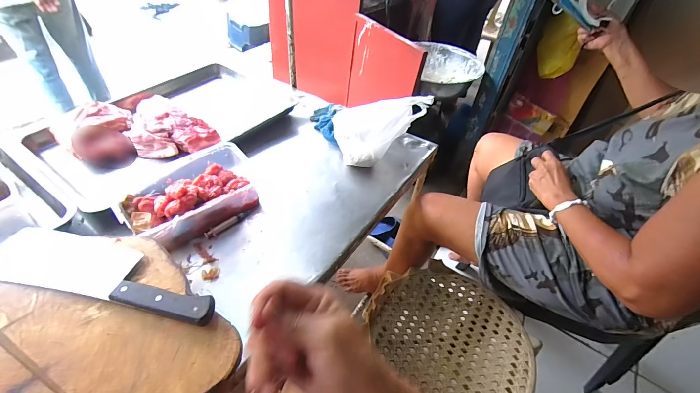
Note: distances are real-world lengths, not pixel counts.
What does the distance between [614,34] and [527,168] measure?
1.342 feet

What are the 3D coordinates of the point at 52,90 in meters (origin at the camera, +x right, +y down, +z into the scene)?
(-1.575, -0.564, 1.689)

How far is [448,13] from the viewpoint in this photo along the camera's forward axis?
1.849m

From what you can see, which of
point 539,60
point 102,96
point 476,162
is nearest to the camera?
point 476,162

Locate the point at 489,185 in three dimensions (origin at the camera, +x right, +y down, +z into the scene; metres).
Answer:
(0.403, -0.031, 0.924)

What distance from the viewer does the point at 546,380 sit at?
108.3 cm

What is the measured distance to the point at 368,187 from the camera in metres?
0.760

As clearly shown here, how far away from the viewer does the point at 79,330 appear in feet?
1.320

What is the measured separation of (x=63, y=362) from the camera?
37.6 centimetres

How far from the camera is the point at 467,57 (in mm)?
1526

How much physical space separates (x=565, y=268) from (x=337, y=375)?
607 millimetres

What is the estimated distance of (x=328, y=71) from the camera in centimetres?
174.0

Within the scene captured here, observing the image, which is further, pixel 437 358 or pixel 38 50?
pixel 38 50

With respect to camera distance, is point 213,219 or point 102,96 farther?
point 102,96

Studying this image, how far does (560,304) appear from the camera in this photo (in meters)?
0.665

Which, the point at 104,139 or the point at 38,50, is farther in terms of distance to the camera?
the point at 38,50

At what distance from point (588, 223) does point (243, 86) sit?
974 mm

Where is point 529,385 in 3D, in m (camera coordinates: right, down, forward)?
(0.386, 0.406, 0.685)

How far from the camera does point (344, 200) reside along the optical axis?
718 mm

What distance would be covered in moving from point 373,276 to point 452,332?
13.89 inches

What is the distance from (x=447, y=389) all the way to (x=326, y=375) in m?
0.585

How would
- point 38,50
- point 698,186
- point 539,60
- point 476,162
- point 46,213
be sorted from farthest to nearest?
point 38,50 → point 539,60 → point 476,162 → point 46,213 → point 698,186

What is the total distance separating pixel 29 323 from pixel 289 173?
1.709 ft
